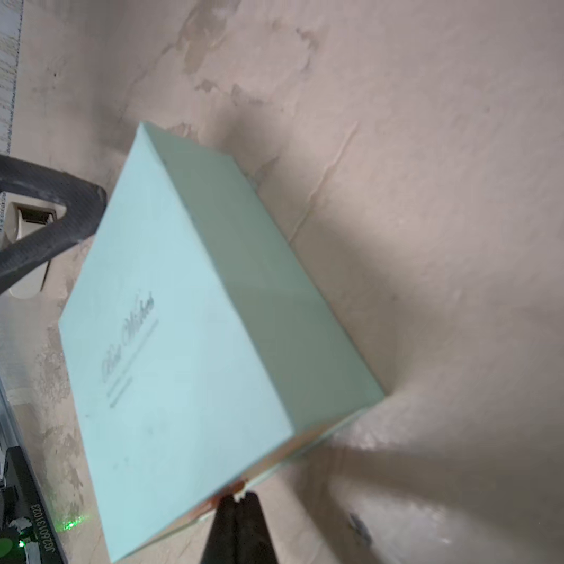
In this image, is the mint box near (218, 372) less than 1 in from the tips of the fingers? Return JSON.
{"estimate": false}
